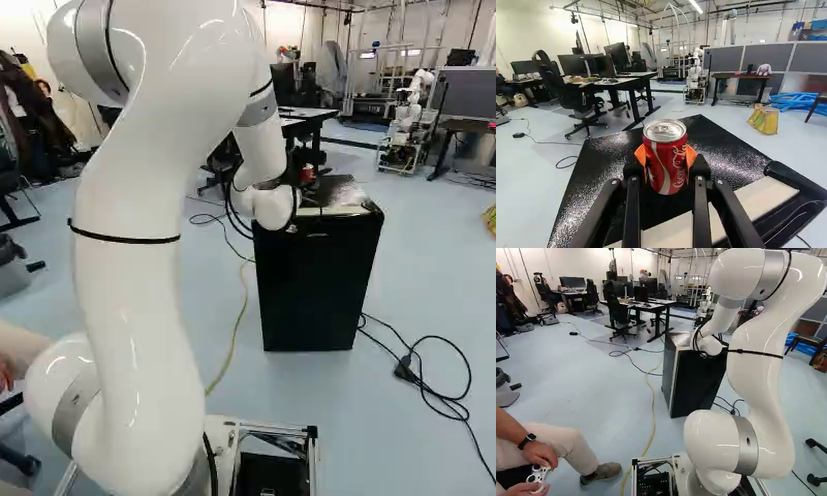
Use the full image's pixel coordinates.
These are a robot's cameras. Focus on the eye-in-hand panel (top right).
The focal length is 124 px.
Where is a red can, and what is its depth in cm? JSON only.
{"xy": [664, 160], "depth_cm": 15.9}
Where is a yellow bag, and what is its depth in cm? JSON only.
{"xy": [765, 119], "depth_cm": 175.1}
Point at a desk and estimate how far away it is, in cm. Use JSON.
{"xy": [739, 76], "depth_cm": 244.1}
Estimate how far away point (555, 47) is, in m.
4.22
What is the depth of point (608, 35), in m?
5.56
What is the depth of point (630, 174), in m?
0.13
